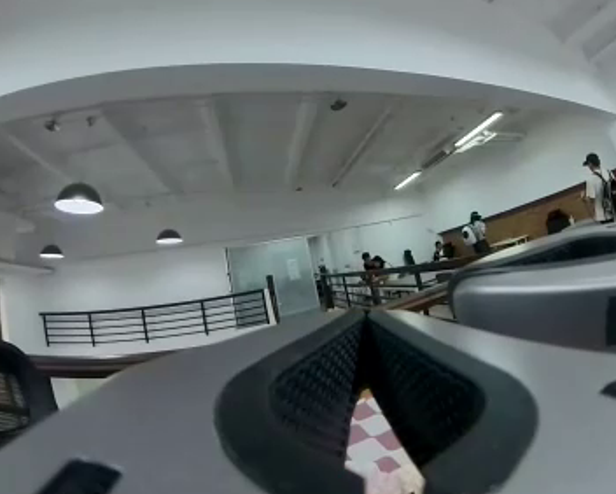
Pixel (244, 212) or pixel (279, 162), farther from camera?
Pixel (244, 212).

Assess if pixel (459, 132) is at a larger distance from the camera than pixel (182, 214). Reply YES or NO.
NO.

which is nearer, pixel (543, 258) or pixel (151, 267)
Pixel (543, 258).

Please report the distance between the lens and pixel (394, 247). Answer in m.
Around 6.42 meters.

